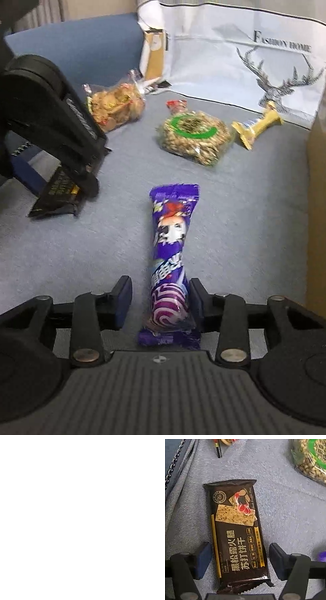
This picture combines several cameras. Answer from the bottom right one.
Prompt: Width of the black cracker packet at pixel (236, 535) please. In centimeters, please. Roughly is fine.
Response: 5 cm

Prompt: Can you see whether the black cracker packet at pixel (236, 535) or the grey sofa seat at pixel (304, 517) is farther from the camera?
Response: the grey sofa seat

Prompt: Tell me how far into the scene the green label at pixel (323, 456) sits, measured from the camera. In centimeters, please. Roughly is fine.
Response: 20 cm

